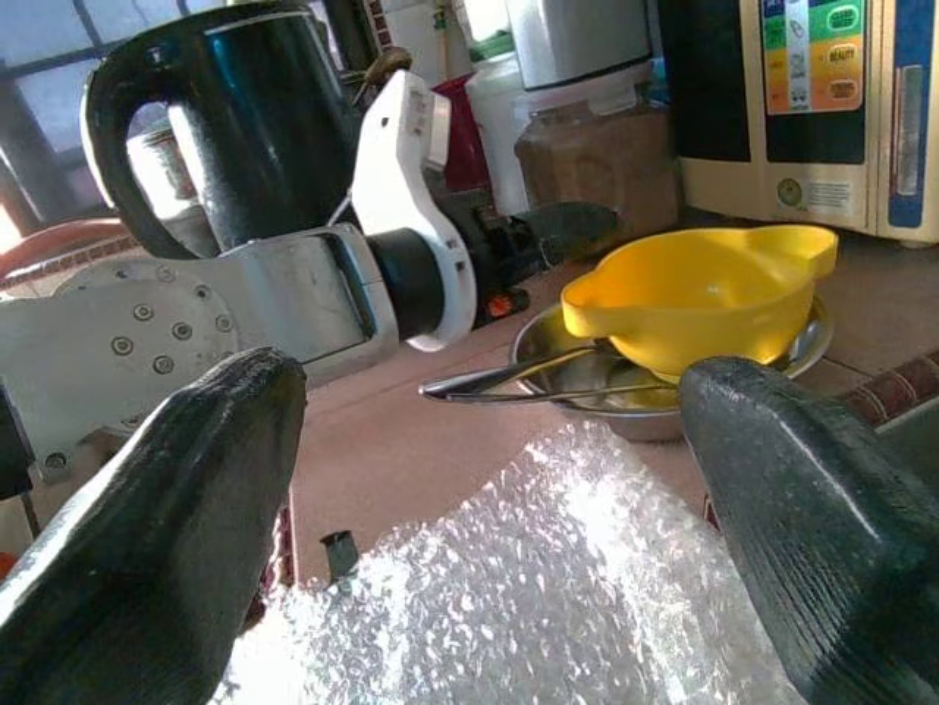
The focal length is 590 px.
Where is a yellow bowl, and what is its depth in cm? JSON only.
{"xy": [682, 297], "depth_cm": 35.3}
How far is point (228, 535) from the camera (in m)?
0.070
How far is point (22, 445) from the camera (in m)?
0.162
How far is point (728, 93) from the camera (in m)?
0.428
